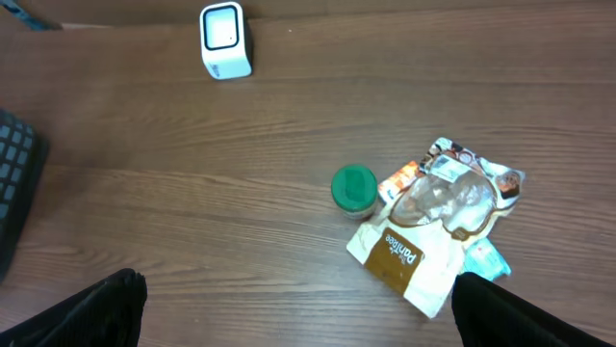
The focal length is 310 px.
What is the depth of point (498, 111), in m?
0.519
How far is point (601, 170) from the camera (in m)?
0.458
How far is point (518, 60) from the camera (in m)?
0.543
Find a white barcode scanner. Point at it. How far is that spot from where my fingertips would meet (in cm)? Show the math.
Where the fingertips would meet: pixel (304, 286), depth ≈ 9.5 cm
White barcode scanner: pixel (223, 23), depth ≈ 60.5 cm
Forward = object depth - fingertip depth = 60.5 - 9.5 = 51.0 cm
Right of the fingertips ≈ -15.8 cm
Down from the fingertips ≈ -32.3 cm
Straight-line distance = sqrt(forward^2 + right^2 + down^2) = sqrt(51.0^2 + (-15.8)^2 + (-32.3)^2) = 62.4 cm
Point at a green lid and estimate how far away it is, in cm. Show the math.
Pixel: (353, 182)
Edge pixels: (354, 165), (354, 211)
Apparent size = 211 - 165 = 46 px
True size ≈ 6.6 cm
Distance = focal length * true size / apparent size = 310 * 6.6 / 46 = 44.5 cm
